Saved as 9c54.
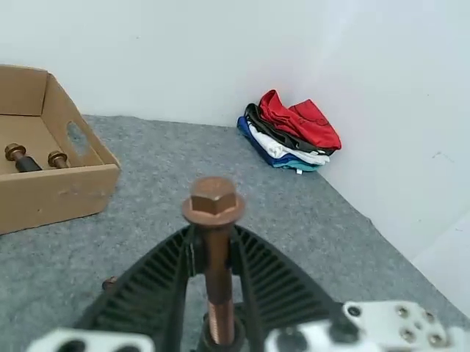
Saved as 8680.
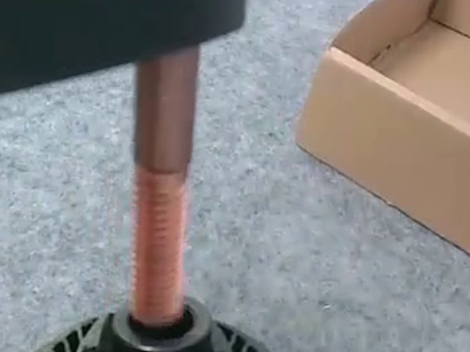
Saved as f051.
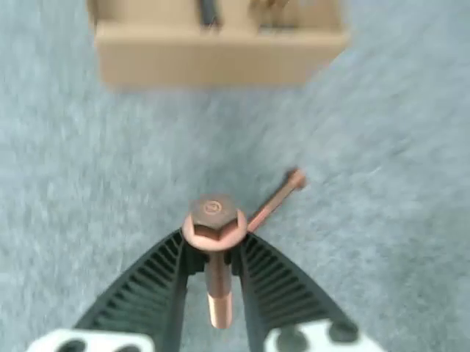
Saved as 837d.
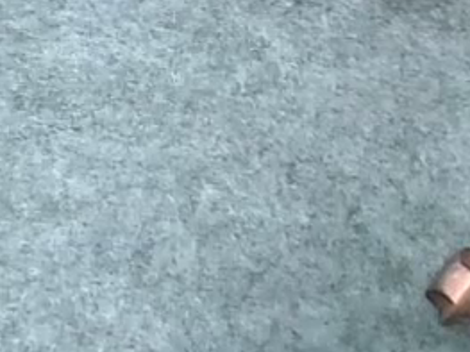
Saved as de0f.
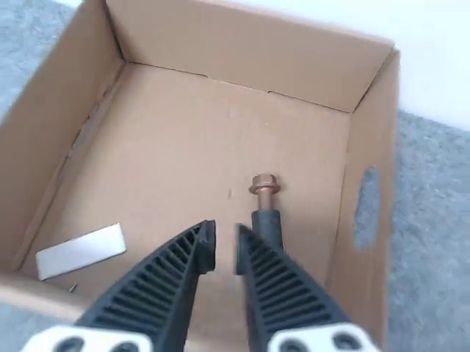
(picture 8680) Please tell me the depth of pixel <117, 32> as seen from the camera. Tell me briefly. 7.5 centimetres from the camera.
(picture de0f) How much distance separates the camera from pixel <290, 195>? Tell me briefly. It's roughly 22.5 centimetres from the lens.
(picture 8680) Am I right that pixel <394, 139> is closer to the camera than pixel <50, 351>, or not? No
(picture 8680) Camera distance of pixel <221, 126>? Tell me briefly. 36.3 centimetres.
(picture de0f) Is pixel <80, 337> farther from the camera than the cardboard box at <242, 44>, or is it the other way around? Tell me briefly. I'd go with the cardboard box at <242, 44>.
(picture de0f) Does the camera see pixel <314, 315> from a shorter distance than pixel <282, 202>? Yes
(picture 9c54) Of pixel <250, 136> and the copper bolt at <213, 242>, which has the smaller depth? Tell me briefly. The copper bolt at <213, 242>, I think.
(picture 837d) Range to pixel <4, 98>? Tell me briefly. 21.4 centimetres.
